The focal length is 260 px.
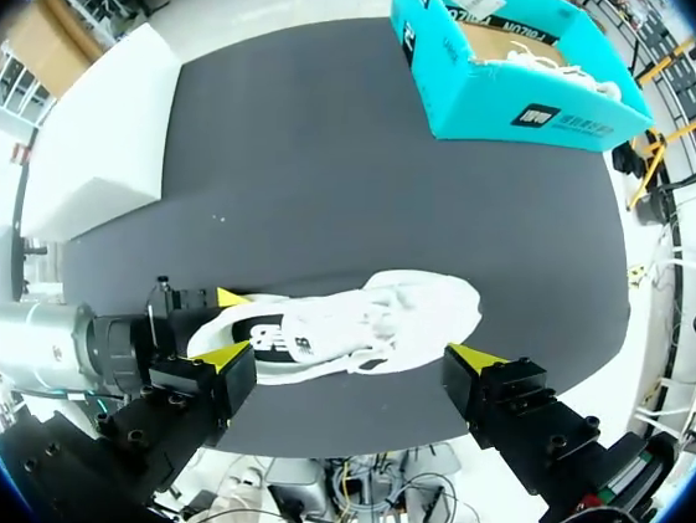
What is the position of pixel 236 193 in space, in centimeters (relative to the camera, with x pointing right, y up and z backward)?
(-14.6, 8.9, -31.5)

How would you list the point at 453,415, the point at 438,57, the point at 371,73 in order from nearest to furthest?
the point at 438,57
the point at 453,415
the point at 371,73

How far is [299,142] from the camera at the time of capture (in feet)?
1.03

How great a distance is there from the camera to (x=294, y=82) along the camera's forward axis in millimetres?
320

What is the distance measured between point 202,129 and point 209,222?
0.509ft

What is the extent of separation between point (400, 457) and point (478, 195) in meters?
1.07

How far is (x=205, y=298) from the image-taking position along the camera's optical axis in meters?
0.25

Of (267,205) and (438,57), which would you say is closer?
(438,57)

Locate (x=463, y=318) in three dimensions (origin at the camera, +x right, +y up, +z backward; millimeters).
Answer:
(118, -59, -247)

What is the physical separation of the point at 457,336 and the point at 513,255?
0.460 feet

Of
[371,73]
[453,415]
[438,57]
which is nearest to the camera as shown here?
[438,57]

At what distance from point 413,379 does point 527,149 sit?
366 millimetres

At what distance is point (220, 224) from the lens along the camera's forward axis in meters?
0.31

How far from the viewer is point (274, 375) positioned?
0.789 ft

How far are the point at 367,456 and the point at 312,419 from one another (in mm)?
831

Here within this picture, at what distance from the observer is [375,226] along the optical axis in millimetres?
305

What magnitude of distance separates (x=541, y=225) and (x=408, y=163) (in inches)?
8.29

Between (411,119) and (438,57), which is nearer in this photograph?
(438,57)

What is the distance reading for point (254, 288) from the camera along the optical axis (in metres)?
0.31

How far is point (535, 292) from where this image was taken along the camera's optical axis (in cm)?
29.2

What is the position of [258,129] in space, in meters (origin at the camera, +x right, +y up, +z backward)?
(-0.125, 0.182, -0.318)

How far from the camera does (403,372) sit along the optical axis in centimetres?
29.6
